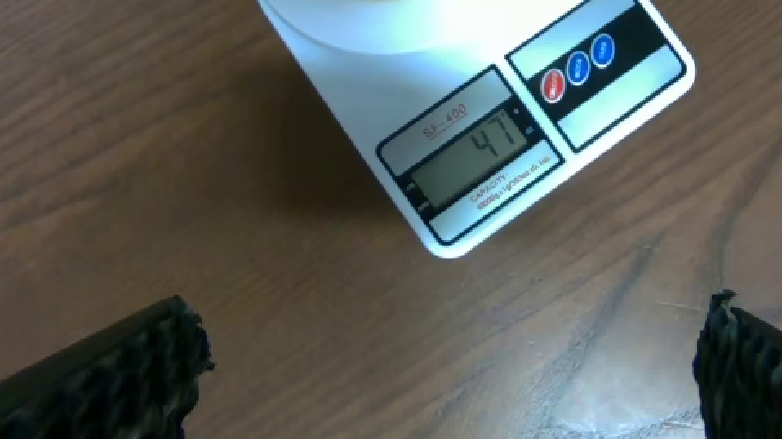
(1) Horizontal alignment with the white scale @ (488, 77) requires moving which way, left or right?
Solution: right
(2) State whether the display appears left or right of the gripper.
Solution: right
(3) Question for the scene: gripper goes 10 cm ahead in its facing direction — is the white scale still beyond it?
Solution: yep
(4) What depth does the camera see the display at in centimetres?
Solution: 24.1
